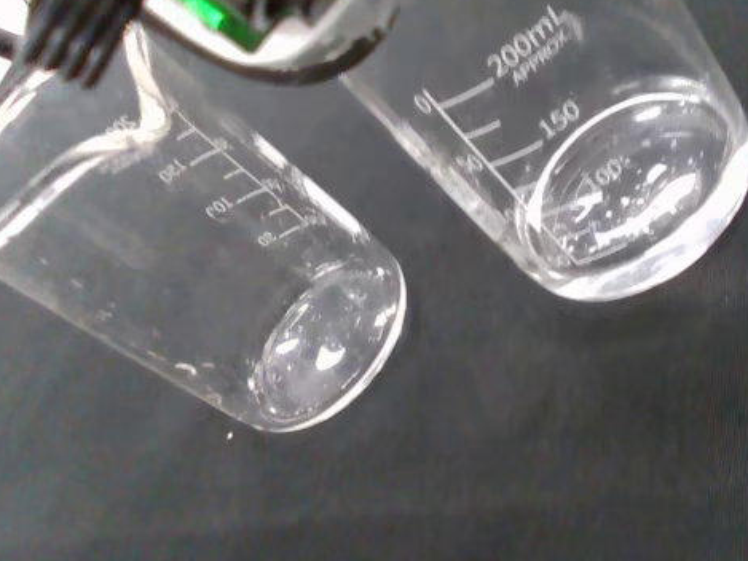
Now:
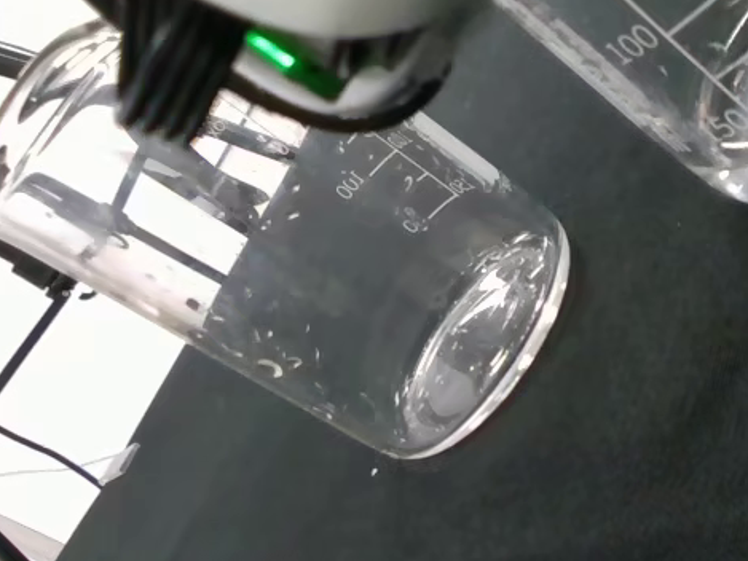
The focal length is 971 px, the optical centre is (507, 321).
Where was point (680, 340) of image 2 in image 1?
[505, 375]
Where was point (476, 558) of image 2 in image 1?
[351, 512]
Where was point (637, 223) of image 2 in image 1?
[460, 275]
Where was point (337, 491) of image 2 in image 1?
[181, 447]
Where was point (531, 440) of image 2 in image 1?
[388, 430]
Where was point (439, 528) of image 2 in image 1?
[309, 487]
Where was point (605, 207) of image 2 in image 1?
[429, 253]
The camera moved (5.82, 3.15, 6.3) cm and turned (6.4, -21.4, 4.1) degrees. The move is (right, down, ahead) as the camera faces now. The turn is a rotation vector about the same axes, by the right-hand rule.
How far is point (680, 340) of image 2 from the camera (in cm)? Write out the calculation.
Same point in image 1: (505, 375)
Lens distortion: small
With the camera's turn undone = (505, 375) rotated by (-6.4, 21.4, -4.1) degrees = (896, 480)
Disparity in x = 896 - 680 = 216 px
Pixels from centre = 896 - 507 = 389 px
Depth = (focal length * move right - pixels from centre * move ahead) / disparity = (971 * 5.82 - 389 * 6.3) / 216 = (5651.22 - 2450.7) / 216 = 3200.52 / 216 = 14.8 cm
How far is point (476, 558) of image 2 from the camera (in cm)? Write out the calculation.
Same point in image 1: (351, 512)
Lens distortion: small
With the camera's turn undone = (351, 512) rotated by (-6.4, 21.4, -4.1) degrees = (738, 630)
Disparity in x = 738 - 476 = 262 px
Pixels from centre = 738 - 507 = 231 px
Depth = (focal length * move right - pixels from centre * move ahead) / disparity = (971 * 5.82 - 231 * 6.3) / 262 = (5651.22 - 1455.3) / 262 = 4195.92 / 262 = 16.0 cm
